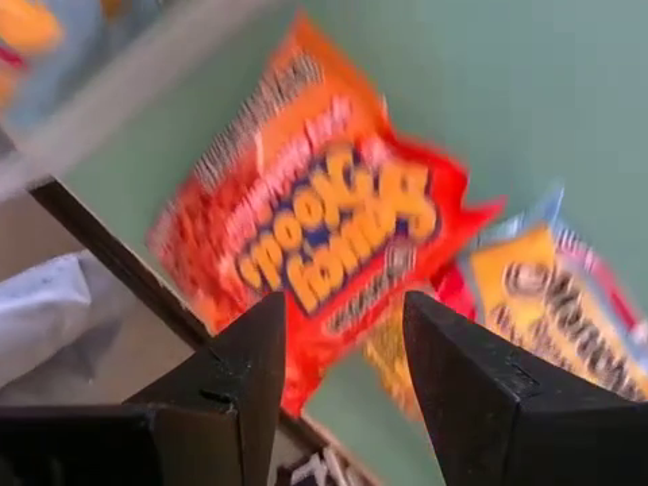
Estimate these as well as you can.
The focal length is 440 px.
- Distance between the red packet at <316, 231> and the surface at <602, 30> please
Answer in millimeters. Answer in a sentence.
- The estimated distance from the surface at <602, 30> to the red packet at <316, 231> is 143 millimeters.
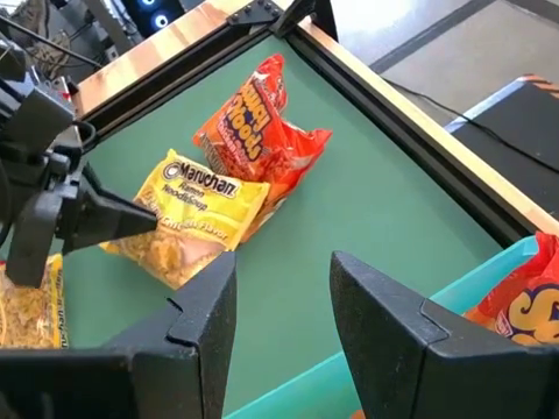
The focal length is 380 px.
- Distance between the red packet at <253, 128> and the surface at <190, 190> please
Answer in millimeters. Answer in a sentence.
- The estimated distance from the surface at <190, 190> to the red packet at <253, 128> is 79 millimeters.
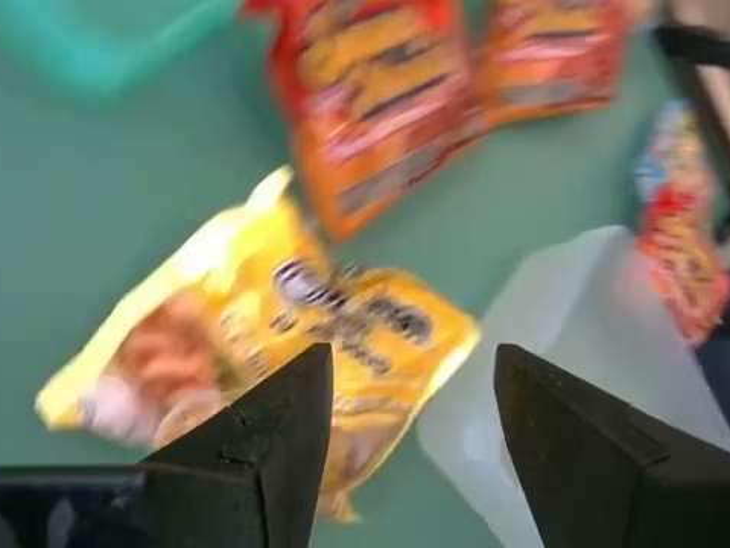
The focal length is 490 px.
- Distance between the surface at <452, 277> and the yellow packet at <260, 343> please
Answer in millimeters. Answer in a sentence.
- The estimated distance from the yellow packet at <260, 343> to the surface at <452, 277> is 163 millimeters.
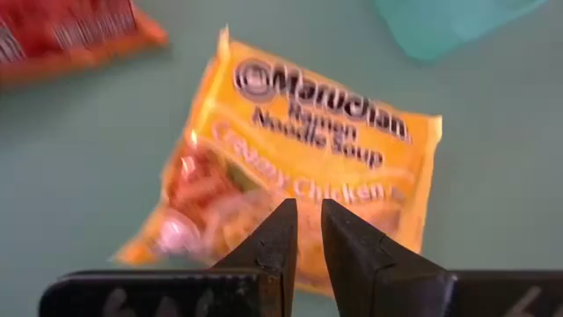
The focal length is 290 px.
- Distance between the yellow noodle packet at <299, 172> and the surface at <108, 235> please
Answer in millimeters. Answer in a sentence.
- The estimated distance from the surface at <108, 235> to the yellow noodle packet at <299, 172> is 105 millimeters.
